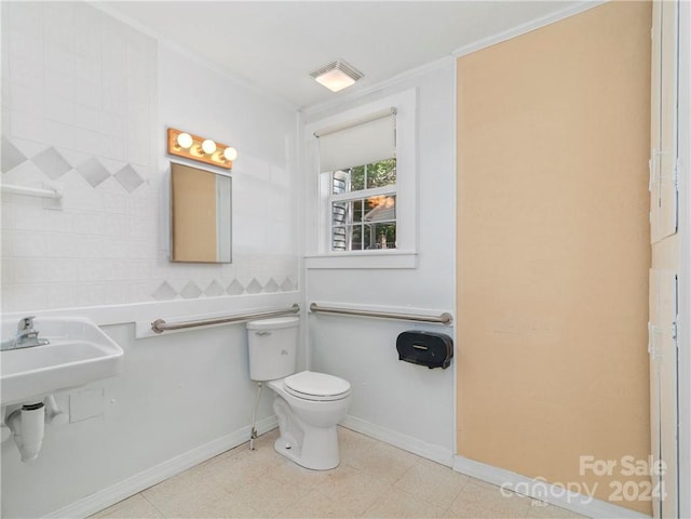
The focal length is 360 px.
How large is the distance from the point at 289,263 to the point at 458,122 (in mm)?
1466

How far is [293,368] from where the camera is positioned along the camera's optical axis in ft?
7.81

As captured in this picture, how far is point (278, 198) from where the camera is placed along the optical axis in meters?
2.58

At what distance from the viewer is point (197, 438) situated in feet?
6.79

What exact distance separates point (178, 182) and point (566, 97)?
2023 millimetres

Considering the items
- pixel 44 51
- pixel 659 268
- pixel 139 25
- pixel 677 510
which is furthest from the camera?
pixel 139 25

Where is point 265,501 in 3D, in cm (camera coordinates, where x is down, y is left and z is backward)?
(117, 39, -174)

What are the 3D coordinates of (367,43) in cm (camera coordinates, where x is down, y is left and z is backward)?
(-118, -12, -196)

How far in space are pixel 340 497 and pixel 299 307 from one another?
4.18ft

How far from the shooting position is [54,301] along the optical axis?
61.1 inches

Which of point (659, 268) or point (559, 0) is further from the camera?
point (559, 0)

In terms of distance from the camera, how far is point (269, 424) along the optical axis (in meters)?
2.50

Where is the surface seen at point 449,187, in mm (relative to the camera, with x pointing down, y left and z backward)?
(-414, -600, -2068)

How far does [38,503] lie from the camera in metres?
1.51

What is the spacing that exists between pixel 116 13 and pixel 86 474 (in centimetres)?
217

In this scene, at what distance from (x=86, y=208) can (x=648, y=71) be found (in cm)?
254

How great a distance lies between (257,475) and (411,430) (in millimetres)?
933

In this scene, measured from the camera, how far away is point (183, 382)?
79.2 inches

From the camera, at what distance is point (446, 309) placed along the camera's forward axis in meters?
2.08

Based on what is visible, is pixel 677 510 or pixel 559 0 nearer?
pixel 677 510

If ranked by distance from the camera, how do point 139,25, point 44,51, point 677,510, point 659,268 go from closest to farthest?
point 677,510 < point 659,268 < point 44,51 < point 139,25

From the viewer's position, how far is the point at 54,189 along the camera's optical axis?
1.55 m

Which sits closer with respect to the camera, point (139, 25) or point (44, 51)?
point (44, 51)
